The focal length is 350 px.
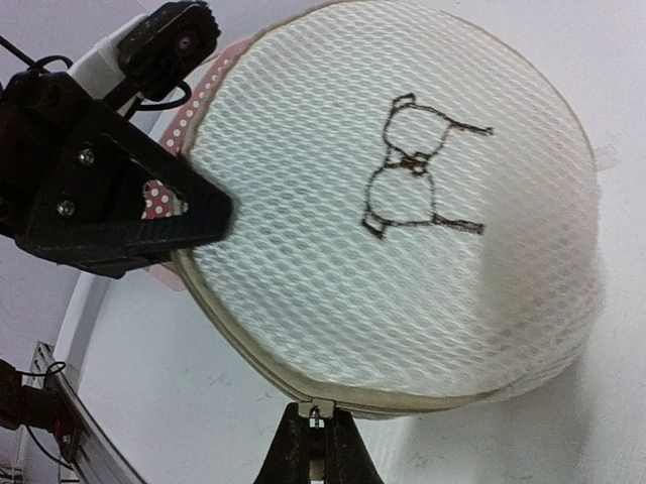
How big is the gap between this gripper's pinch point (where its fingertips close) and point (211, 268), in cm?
5.8

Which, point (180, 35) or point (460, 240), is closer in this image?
point (460, 240)

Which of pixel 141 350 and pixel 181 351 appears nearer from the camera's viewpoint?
pixel 181 351

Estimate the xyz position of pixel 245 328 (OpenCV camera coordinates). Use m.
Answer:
(-0.022, 0.027, 0.105)

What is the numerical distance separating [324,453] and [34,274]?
27.22 inches

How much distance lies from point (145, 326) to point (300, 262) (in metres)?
0.341

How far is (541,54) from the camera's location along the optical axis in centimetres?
23.3

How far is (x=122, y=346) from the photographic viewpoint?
0.382 m

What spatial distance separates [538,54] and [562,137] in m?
0.218

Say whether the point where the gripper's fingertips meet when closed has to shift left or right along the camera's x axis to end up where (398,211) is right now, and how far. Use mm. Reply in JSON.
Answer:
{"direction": "right", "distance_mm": 25}

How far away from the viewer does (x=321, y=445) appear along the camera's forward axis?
0.074 meters

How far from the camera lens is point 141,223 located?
109mm

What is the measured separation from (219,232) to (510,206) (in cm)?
9.4

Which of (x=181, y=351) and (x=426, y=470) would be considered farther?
(x=181, y=351)

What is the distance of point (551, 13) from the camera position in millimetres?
243

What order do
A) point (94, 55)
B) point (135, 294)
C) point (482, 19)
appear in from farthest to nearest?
point (135, 294), point (482, 19), point (94, 55)

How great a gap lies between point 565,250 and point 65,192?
17.5 centimetres

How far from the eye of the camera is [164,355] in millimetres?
328

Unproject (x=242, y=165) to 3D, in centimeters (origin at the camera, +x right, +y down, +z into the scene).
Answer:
(-2.6, -2.7, 11.7)

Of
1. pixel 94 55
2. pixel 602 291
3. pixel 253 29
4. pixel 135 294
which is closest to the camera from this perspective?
pixel 94 55

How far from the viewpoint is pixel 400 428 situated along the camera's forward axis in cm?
18.2

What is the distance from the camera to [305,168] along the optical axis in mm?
112

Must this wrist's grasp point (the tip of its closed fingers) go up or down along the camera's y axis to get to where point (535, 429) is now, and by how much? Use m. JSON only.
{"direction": "down", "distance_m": 0.048}

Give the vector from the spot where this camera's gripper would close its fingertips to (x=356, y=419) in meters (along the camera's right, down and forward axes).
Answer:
(0.025, 0.061, 0.105)

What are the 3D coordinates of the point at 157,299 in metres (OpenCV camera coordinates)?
(-0.186, 0.067, 0.376)

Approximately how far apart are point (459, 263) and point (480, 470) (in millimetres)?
136

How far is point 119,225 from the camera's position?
0.353ft
